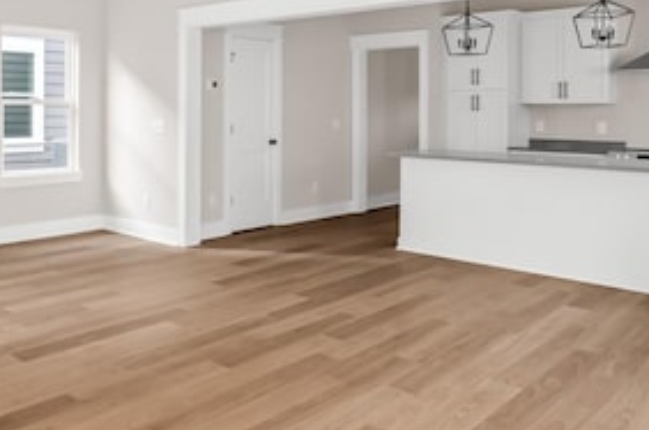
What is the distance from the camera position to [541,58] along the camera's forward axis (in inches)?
311

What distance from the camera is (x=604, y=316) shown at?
16.2ft

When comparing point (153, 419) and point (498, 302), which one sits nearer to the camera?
point (153, 419)

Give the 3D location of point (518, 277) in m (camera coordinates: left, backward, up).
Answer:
(-1.41, -5.86, -0.43)

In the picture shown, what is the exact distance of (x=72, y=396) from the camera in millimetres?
3207

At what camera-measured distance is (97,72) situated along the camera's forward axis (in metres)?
6.87

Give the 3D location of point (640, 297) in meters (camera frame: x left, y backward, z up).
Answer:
(-2.07, -5.44, -0.51)

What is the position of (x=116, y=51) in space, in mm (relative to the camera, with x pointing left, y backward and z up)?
(2095, -6820, 1640)

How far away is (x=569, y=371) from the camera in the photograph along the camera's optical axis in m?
3.94

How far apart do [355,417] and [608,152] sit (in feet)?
17.9

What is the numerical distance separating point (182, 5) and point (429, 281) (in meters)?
3.15

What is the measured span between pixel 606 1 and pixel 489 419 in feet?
16.9

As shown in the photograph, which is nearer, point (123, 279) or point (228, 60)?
point (123, 279)

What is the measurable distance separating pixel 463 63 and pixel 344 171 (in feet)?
6.13

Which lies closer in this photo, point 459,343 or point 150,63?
point 459,343

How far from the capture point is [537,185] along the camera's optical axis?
5.92 m

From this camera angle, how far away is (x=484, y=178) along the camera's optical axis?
623cm

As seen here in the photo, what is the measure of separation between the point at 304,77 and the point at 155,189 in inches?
93.2

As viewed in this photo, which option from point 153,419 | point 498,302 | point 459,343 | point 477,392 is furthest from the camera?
point 498,302

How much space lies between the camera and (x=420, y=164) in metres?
6.61

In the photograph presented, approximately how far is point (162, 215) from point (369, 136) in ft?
11.3

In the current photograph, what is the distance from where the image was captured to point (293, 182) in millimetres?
8123

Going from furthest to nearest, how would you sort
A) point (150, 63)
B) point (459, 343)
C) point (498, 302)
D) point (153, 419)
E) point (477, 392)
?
point (150, 63) > point (498, 302) > point (459, 343) > point (477, 392) > point (153, 419)
